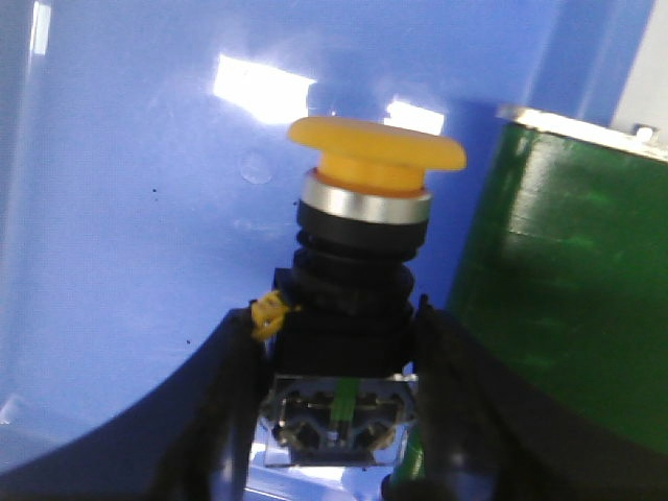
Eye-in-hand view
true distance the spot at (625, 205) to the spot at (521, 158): 3.4 centimetres.
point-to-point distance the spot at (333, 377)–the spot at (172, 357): 16.4 centimetres.
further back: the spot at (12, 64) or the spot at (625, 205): The spot at (12, 64).
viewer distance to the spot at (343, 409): 12.3 centimetres.
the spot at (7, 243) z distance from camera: 24.7 centimetres.
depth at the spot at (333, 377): 11.8 centimetres.
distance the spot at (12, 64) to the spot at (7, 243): 8.4 centimetres.
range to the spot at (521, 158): 16.6 centimetres.
